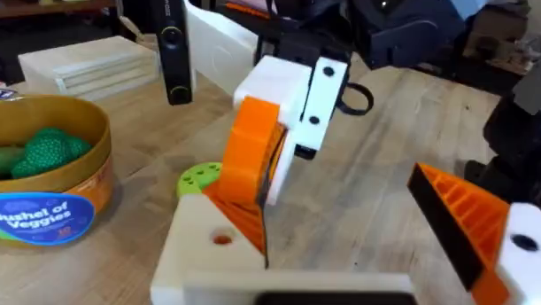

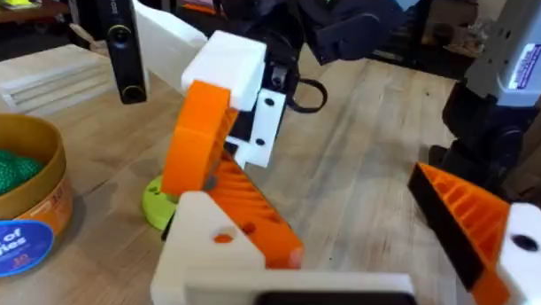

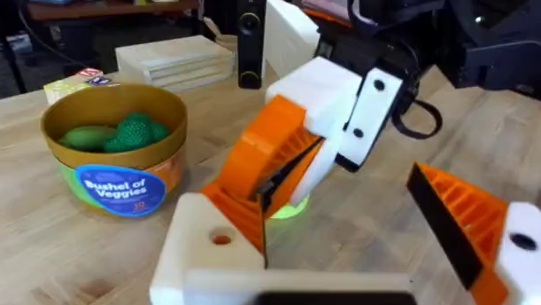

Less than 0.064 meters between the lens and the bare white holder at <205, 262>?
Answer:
No.
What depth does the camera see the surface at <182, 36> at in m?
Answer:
3.024
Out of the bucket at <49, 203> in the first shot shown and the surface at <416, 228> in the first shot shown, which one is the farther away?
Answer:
surface at <416, 228> in the first shot shown
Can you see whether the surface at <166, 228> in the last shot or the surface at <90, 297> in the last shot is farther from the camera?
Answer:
surface at <166, 228> in the last shot
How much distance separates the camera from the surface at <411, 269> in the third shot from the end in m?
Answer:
0.350
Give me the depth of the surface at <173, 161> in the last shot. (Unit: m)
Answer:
0.329
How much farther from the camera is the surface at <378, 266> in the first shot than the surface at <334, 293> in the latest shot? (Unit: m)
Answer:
0.264
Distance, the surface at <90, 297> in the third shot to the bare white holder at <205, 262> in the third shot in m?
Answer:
0.240
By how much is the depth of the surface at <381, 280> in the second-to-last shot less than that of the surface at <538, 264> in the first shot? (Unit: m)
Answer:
0.022
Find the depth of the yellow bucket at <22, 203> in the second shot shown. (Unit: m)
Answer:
0.246
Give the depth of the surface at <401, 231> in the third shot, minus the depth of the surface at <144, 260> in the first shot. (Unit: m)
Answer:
0.075
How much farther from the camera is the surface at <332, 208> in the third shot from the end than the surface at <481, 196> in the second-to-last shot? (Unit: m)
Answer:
0.271
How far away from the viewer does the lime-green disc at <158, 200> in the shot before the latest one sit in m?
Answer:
0.353
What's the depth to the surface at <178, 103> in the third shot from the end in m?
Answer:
0.351
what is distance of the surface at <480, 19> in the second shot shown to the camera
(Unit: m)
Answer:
1.835
